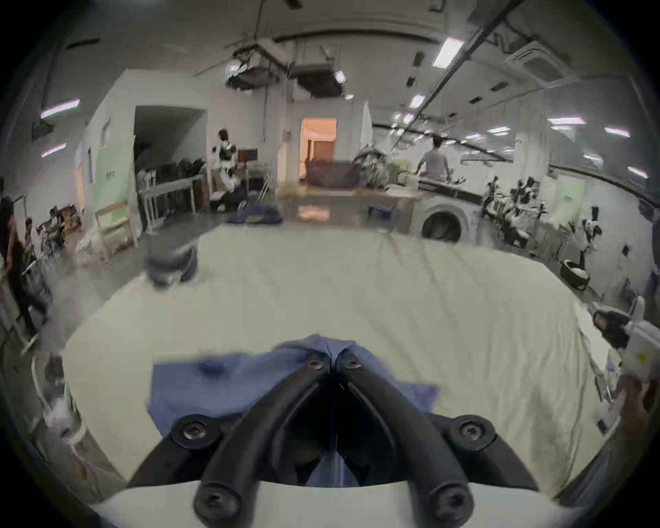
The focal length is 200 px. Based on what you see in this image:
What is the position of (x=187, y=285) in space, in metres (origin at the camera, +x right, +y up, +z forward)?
(-0.393, -0.057, 0.446)

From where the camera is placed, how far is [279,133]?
493.0 cm

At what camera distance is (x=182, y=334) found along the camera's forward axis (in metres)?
0.315

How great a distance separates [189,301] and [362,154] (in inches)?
49.05

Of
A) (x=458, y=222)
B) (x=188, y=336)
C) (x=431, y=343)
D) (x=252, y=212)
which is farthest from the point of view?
(x=458, y=222)

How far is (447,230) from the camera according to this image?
1.405 metres

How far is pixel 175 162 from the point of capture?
12.005 ft

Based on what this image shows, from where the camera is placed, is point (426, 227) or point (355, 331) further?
point (426, 227)

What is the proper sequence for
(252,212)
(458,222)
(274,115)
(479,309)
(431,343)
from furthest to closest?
(274,115)
(458,222)
(252,212)
(479,309)
(431,343)

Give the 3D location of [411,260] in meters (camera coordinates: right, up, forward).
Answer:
(0.307, 0.015, 0.695)

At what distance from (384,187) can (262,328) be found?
1.167 metres

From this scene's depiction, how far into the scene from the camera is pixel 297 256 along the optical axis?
641 millimetres

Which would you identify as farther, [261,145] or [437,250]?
[261,145]

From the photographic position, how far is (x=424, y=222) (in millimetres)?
1405

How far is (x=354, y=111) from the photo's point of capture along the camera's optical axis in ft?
15.834

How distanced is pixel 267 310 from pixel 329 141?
6.479 meters

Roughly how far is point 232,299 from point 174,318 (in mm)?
153

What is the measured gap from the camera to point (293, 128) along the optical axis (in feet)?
17.581

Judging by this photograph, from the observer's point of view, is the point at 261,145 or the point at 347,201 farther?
the point at 261,145

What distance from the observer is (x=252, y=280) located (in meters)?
0.501

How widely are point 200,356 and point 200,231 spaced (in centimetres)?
285.9

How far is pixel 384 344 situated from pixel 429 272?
0.379m

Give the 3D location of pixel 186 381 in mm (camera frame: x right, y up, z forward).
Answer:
(-238, -192, 227)
